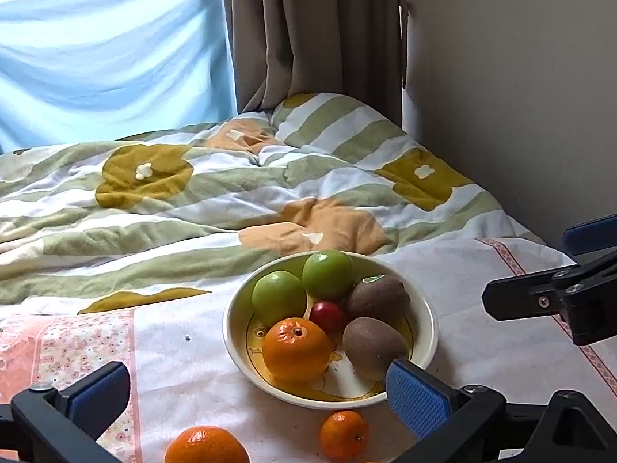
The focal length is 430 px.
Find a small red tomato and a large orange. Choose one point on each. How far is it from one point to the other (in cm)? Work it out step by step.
Small red tomato: at (326, 314), depth ~ 40.1 cm
Large orange: at (297, 348), depth ~ 34.8 cm
Gap across the image ~ 3.9 cm
Depth gap = 40.1 - 34.8 = 5.3 cm
Total distance = sqrt(gap across the image**2 + depth gap**2) = sqrt(3.9**2 + 5.3**2) = 6.6 cm
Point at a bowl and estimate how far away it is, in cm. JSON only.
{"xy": [339, 387], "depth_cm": 36.3}
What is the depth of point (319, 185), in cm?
95.9
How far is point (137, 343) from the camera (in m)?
0.43
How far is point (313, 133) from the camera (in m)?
1.20
